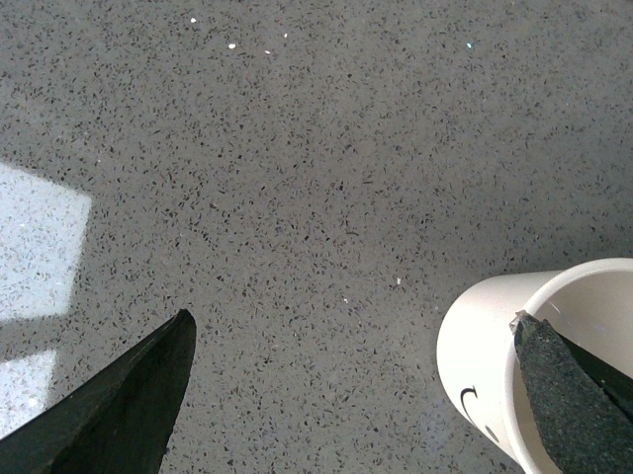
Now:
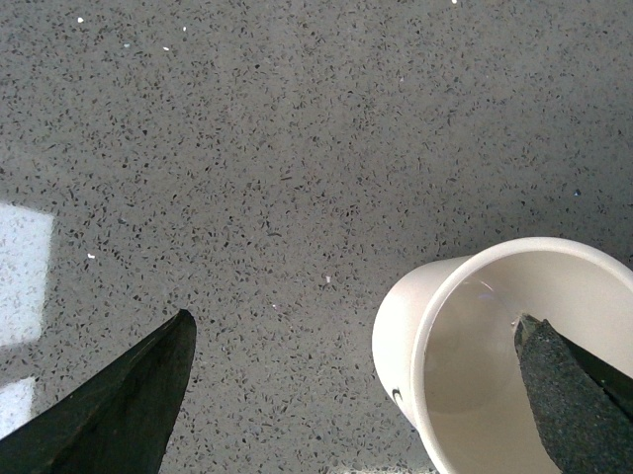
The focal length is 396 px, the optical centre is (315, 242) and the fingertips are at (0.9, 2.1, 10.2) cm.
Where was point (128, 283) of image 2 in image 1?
[213, 264]
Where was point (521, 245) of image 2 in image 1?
[610, 264]
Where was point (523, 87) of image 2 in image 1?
[603, 117]
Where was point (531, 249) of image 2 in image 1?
[615, 269]
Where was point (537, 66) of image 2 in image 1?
[618, 98]
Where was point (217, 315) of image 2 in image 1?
[291, 302]
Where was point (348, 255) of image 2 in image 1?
[419, 260]
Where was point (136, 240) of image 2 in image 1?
[225, 225]
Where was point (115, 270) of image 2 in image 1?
[202, 250]
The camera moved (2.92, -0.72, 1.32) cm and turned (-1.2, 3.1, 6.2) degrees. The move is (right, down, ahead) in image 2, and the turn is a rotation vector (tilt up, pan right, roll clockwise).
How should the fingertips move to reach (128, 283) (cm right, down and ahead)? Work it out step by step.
Same point in image 1: (213, 264)
Lens distortion: small
Corrected for the turn = (213, 264) rotated by (1.2, -3.1, -6.2) degrees = (193, 268)
Parallax in x = 193 - 128 = 65 px
Pixels from centre = 193 - 315 = -122 px
Depth = (focal length * move right - pixels from centre * move ahead) / parallax = (396 * 2.92 - (-122) * 1.32) / 65 = (1156.32 - (-161.04)) / 65 = 1317.36 / 65 = 20.3 cm
Right of the camera = (x - centre x) * depth / focal length = (128 - 315) * 20.3 / 396 = -9.6 cm
Down from the camera = (y - centre y) * depth / focal length = (283 - 242) * 20.3 / 396 = 2.1 cm
Offset = (right, down, depth) - fingertips = (-9.6, 2.1, 20.3) - (0.9, 2.1, 10.2) = (-10.5, 0.0, 10.1) cm
Between the fingers? no
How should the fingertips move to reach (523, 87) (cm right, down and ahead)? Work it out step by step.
Same point in image 1: (603, 117)
Lens distortion: small
Corrected for the turn = (603, 117) rotated by (1.2, -3.1, -6.2) degrees = (559, 84)
Parallax in x = 559 - 523 = 36 px
Pixels from centre = 559 - 315 = 244 px
Depth = (focal length * move right - pixels from centre * move ahead) / parallax = (396 * 2.92 - 244 * 1.32) / 36 = (1156.32 - 322.08) / 36 = 834.24 / 36 = 23.2 cm
Right of the camera ~ 12.3 cm
Down from the camera ~ -9.3 cm
Offset = (right, down, depth) - fingertips = (12.3, -9.3, 23.2) - (0.9, 2.1, 10.2) = (11.4, -11.4, 13.0) cm
Between the fingers? no
